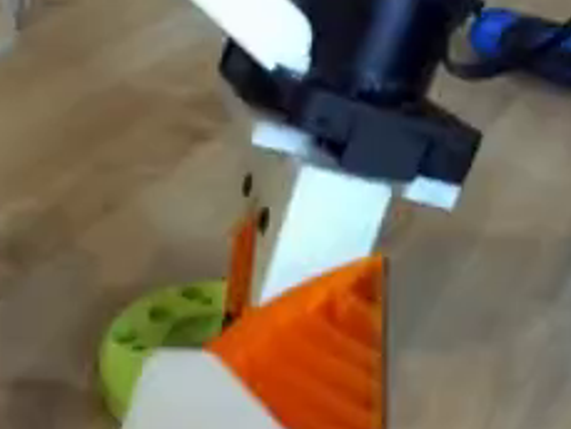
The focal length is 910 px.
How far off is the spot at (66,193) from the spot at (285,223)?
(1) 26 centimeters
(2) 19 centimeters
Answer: 1
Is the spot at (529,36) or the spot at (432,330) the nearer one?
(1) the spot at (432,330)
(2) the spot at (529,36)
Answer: 1
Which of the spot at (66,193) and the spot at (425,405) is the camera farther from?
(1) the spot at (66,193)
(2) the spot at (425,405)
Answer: 1
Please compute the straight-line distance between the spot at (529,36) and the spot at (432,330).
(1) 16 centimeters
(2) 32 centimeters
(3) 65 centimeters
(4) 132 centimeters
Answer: 2
